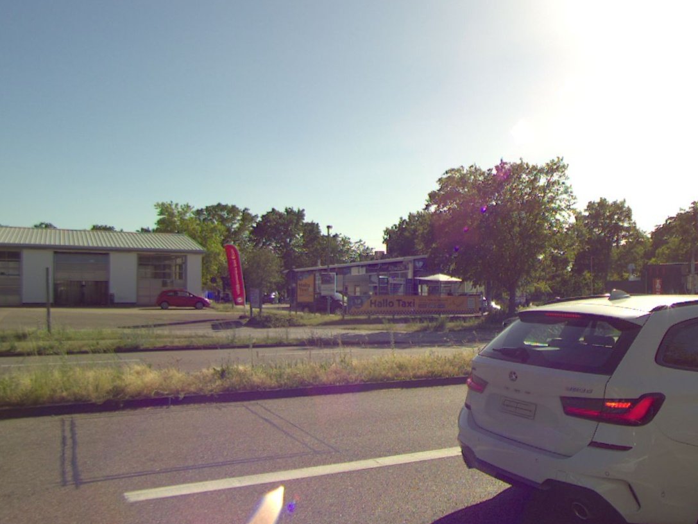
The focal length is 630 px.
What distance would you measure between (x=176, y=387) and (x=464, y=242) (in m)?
23.7

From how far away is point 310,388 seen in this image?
29.6ft

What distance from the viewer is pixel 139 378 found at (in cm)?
850

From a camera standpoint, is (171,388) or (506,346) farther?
(171,388)

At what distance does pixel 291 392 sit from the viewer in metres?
8.83

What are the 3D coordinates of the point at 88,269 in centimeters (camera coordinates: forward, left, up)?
(5399, 2079, -62)

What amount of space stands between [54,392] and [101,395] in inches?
20.0

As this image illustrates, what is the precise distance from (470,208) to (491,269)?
2.99 meters

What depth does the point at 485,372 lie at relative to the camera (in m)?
4.02

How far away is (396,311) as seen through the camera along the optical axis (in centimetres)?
3545

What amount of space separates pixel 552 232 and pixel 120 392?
2736 cm

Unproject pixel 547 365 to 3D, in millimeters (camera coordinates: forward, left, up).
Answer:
(3473, -1131, -564)

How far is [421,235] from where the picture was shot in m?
32.8

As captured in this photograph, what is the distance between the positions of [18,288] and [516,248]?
39798 millimetres

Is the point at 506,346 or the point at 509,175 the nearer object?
the point at 506,346

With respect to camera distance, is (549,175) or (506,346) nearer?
(506,346)

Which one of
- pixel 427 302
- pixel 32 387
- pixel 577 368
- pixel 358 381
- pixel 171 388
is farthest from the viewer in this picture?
pixel 427 302

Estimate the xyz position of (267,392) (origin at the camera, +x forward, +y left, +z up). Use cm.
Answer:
(873, 108, -170)

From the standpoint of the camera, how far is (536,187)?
3199 cm

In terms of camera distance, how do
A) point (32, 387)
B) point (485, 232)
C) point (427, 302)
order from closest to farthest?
1. point (32, 387)
2. point (485, 232)
3. point (427, 302)

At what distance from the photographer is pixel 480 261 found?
30880 mm

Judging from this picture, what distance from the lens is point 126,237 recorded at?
2268 inches

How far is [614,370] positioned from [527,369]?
0.52 metres
